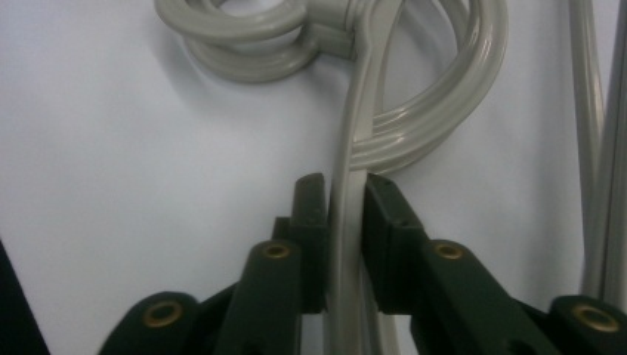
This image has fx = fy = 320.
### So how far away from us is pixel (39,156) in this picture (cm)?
12.5 cm

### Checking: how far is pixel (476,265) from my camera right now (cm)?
6.5 cm

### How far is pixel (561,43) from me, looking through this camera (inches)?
6.9 in

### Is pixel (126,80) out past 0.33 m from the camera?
Nope

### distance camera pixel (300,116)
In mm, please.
143 mm

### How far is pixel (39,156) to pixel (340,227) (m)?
0.122 m

